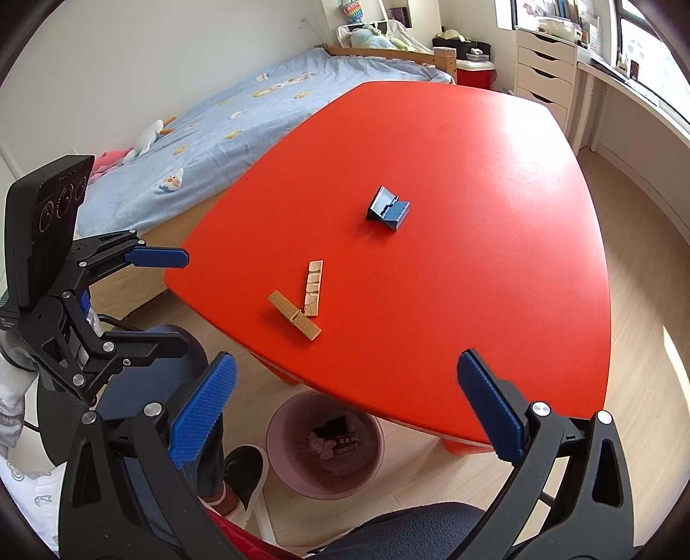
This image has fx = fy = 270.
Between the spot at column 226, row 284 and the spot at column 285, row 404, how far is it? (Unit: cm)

27.8 cm

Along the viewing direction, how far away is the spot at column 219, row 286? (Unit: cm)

26.7 cm

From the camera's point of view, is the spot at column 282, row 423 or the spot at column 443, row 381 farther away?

the spot at column 282, row 423

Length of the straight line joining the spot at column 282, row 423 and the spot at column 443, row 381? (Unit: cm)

38.5 cm

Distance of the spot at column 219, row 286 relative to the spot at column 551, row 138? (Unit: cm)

57.7 cm

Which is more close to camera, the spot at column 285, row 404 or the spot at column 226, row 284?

the spot at column 226, row 284

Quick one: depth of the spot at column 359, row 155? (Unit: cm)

35.6 cm

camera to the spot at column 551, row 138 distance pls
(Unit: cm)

32.0 cm

